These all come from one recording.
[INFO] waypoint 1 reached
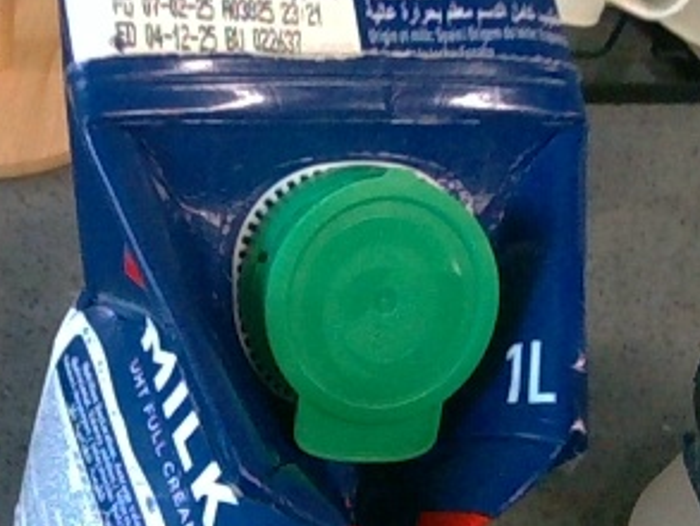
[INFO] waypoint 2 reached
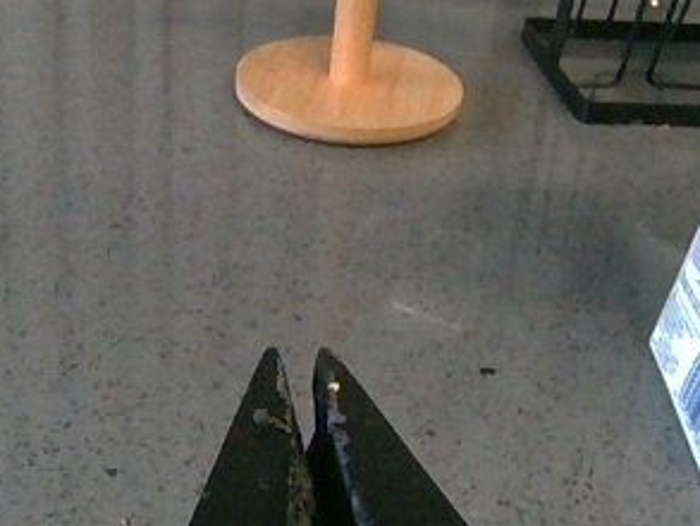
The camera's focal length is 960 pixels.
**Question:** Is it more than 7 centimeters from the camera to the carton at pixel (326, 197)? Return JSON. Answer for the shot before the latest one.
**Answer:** {"result": true}

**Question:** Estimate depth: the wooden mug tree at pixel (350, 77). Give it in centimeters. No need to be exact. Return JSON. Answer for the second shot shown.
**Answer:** {"result_cm": 52}

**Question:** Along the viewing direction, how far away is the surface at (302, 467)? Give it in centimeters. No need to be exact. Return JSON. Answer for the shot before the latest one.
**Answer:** {"result_cm": 11}

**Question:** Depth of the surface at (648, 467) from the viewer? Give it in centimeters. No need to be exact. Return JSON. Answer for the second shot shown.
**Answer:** {"result_cm": 33}

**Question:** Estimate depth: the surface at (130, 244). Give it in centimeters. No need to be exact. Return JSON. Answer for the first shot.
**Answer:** {"result_cm": 10}

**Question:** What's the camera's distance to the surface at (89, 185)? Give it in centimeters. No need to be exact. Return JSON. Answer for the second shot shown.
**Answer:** {"result_cm": 43}

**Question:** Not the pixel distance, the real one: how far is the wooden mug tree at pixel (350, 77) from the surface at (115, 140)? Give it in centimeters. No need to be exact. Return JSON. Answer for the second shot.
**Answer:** {"result_cm": 14}

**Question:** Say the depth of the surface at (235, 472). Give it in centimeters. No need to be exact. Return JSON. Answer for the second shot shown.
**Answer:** {"result_cm": 8}

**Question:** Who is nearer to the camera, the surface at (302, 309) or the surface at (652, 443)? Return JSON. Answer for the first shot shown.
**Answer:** {"result": "surface at (302, 309)"}

